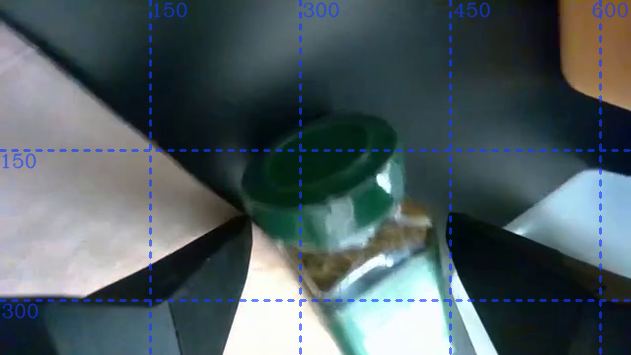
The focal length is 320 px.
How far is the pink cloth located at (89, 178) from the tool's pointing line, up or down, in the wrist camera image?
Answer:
0.024 meters up.
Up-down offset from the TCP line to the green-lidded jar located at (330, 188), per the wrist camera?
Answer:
0.026 meters up.
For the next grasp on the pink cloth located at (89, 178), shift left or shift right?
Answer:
Left.
